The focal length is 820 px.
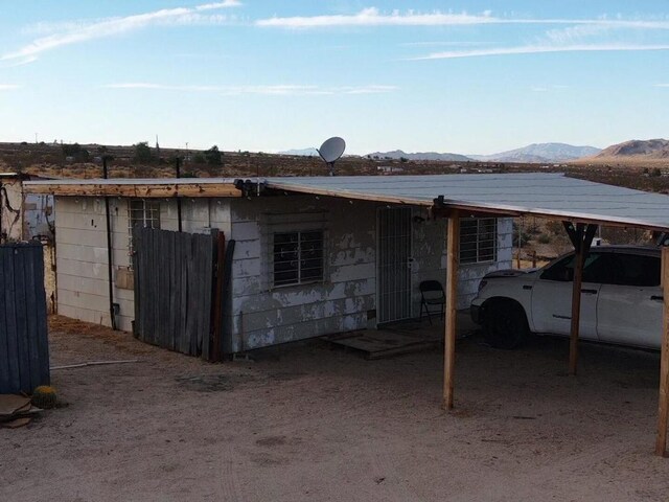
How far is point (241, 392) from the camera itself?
32.9 feet

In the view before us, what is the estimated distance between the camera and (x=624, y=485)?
6777 millimetres

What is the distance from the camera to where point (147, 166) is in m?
51.1

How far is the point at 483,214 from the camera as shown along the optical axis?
892cm

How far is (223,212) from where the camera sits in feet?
38.4

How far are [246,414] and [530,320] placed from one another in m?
4.92

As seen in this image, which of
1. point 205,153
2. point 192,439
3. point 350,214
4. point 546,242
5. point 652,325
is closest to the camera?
point 192,439

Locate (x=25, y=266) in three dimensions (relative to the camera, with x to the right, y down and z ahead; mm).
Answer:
(-3422, 168, 9117)

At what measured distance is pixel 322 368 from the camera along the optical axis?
11.3 metres

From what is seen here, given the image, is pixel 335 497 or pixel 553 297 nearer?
pixel 335 497

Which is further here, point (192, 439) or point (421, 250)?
point (421, 250)

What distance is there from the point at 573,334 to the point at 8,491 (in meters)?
7.24

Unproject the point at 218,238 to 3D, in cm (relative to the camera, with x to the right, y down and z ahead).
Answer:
(-161, -17, 1150)

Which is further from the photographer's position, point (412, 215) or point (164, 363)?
point (412, 215)

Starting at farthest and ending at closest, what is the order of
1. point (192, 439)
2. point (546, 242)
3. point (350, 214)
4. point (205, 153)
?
point (205, 153) → point (546, 242) → point (350, 214) → point (192, 439)

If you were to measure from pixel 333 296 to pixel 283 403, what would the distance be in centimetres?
387

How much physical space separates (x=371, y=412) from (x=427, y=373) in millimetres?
2024

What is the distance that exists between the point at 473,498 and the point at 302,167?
55240 mm

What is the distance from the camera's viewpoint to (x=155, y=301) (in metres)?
12.8

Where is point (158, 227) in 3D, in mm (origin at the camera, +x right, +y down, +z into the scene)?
(-2784, -372, 13008)

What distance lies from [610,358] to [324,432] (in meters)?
5.57

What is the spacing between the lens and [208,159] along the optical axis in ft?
179

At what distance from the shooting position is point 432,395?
32.2ft
